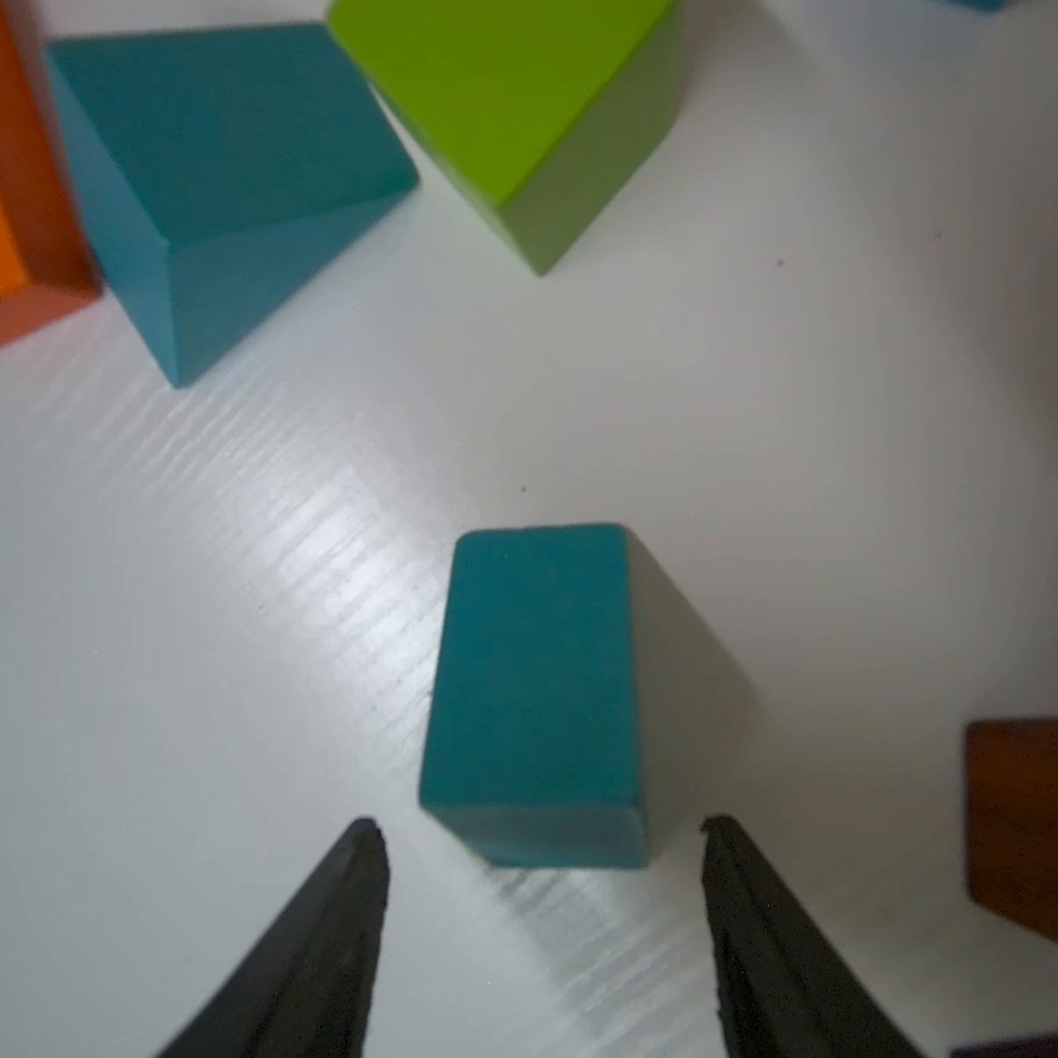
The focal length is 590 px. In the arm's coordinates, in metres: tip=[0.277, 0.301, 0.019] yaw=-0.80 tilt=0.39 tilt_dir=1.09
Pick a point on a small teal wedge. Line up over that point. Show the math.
Small teal wedge: at (535, 677)
Going straight down, the gripper lands at: (539, 848)
Offset right in the picture ≈ 0.000 m
Offset up in the picture ≈ 0.029 m
Picture right, in the arm's axes = (cos(yaw), sin(yaw)) = (cos(-0.80), sin(-0.80)) = (0.697, -0.717)
Picture up, in the arm's axes = (-sin(yaw), cos(yaw)) = (0.717, 0.697)
Move = offset right * picture right + offset up * picture up = 0.000 * (0.697, -0.717) + 0.029 * (0.717, 0.697) = (0.021, 0.020) m
Goal = tip + move = (0.277, 0.301) + (0.021, 0.020) = (0.298, 0.321) m
Distance to move = sqrt(0.021^2 + 0.020^2) = 0.029 m
Lined up already (within 0.02 m)? 0.029 >= 0.02, so no
